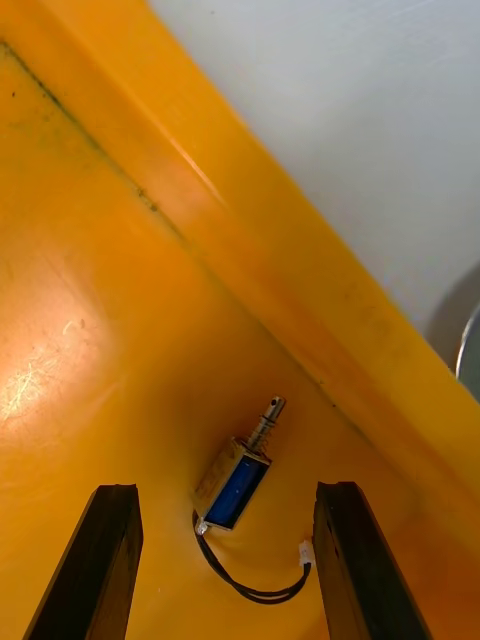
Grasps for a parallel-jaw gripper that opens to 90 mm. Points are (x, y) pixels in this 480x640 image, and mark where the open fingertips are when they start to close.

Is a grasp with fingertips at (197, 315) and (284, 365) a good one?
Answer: No

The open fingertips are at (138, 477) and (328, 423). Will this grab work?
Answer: No

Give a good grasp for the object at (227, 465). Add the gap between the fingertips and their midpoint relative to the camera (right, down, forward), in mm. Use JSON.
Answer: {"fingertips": [[194, 439], [280, 479]], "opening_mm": 39, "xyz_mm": [3, 58, 153]}

